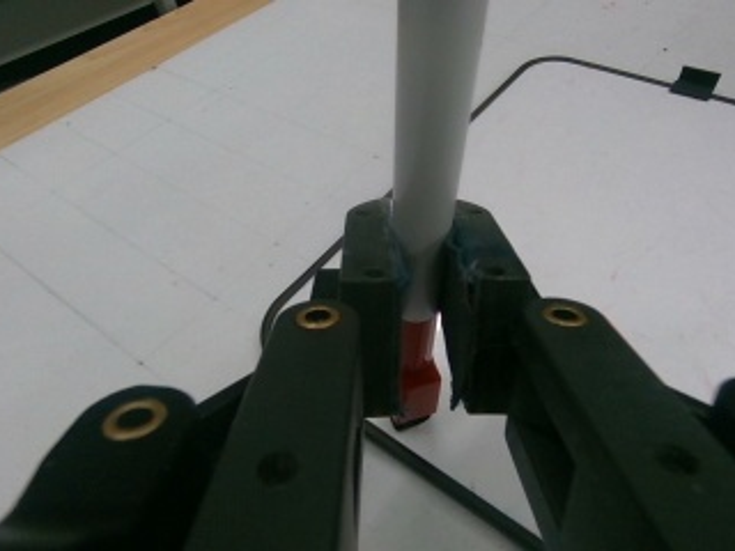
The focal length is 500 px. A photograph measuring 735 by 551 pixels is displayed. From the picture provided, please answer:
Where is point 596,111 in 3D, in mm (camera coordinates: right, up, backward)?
(99, 71, -212)

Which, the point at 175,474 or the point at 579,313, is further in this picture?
the point at 579,313

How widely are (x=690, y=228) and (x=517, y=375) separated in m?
0.121

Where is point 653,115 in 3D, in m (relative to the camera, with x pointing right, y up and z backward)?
(0.122, 0.068, -0.206)

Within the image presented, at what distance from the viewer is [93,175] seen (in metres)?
0.221

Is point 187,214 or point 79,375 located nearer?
point 79,375

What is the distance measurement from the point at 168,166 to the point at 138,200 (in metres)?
0.023

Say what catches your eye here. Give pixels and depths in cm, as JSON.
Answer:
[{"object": "white marker", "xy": [435, 138], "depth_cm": 8.5}]

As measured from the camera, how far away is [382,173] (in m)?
0.204

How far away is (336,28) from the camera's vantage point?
0.293 m

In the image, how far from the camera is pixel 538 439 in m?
0.079

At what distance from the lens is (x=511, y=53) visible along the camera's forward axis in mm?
257

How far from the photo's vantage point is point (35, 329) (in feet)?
0.555

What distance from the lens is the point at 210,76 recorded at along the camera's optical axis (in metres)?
0.268

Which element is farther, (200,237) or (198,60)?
(198,60)

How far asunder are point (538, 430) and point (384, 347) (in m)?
0.028

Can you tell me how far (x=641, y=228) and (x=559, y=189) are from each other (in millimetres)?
32

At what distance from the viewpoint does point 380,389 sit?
3.39 inches
